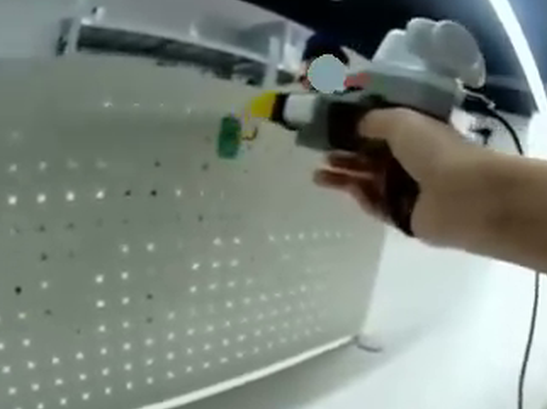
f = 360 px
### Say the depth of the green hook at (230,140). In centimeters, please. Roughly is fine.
36

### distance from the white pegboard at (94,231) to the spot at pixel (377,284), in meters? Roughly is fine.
0.82

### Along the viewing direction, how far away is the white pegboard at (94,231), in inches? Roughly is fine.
11

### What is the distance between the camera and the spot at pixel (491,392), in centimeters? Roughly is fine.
47

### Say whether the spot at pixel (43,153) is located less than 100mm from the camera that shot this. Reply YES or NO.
NO

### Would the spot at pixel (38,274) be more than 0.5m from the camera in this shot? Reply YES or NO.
NO

